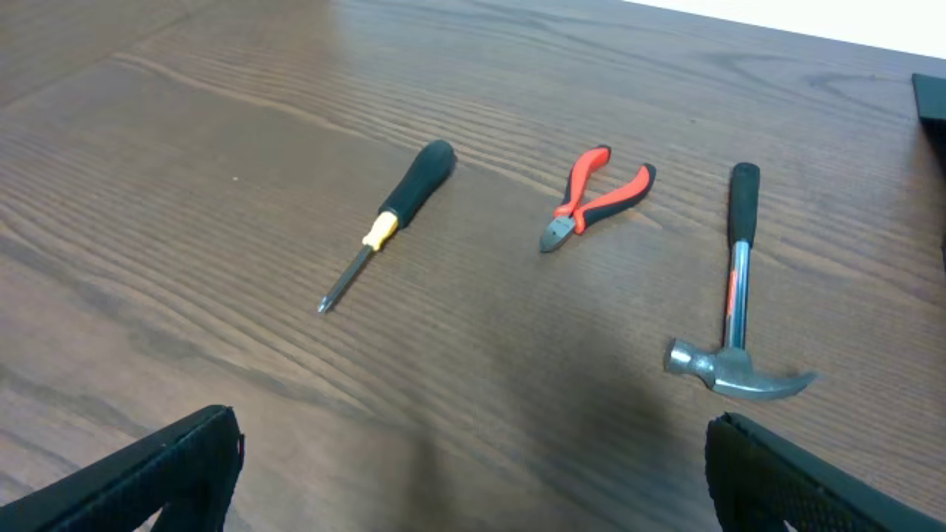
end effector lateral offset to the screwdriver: left 27 millimetres
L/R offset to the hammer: right 119 millimetres
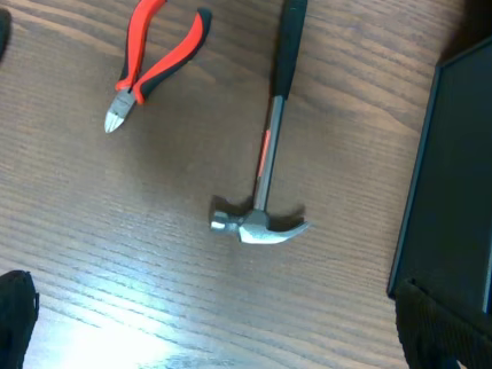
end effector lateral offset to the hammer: right 22 millimetres
